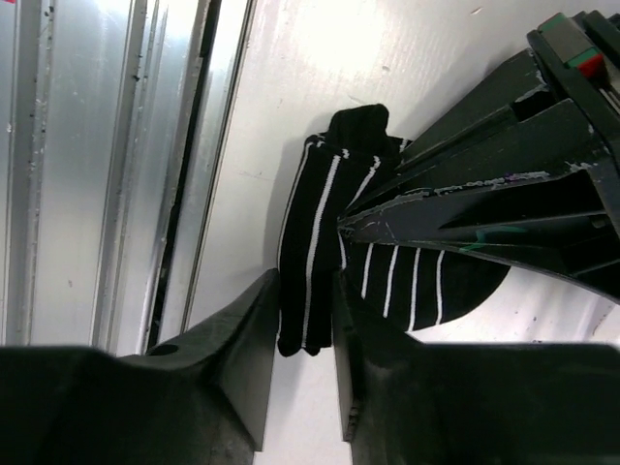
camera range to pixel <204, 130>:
13.4 cm
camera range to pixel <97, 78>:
12.0 cm
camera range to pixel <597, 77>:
10.2 cm
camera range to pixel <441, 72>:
14.3 cm
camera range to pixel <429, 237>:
13.6 cm
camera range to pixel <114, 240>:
13.9 cm
